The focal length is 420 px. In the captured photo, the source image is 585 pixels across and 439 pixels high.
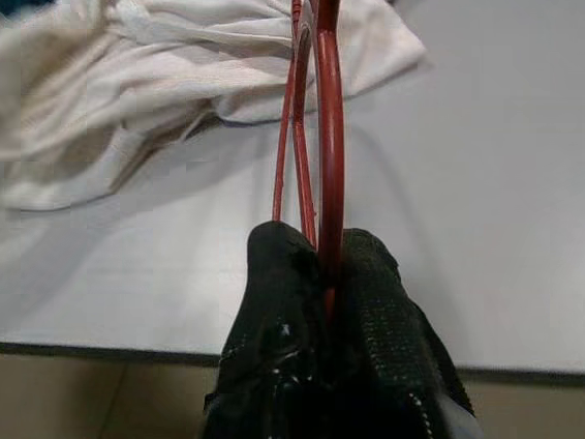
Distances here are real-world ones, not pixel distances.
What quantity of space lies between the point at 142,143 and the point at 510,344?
0.224m

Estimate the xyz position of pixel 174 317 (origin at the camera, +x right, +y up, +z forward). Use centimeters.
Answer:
(-5.7, -4.6, 19.8)

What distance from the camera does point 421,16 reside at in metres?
0.306

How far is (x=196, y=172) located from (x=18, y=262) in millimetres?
117

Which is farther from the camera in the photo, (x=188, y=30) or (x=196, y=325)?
(x=188, y=30)

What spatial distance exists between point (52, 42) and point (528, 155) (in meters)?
0.274

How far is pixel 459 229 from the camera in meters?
0.190

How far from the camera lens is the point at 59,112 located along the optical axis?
0.794ft

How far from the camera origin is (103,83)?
0.764ft

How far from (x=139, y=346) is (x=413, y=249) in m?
0.135

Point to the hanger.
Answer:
(327, 118)

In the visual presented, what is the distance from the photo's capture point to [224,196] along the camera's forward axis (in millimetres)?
237

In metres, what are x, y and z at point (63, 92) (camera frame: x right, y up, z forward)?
(-0.140, 0.077, 0.247)

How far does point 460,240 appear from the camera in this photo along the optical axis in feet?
0.613

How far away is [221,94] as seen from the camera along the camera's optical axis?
238 millimetres

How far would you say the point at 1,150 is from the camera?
0.238m

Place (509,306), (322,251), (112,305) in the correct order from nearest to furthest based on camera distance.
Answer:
(322,251) < (509,306) < (112,305)

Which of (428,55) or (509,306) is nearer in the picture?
(509,306)
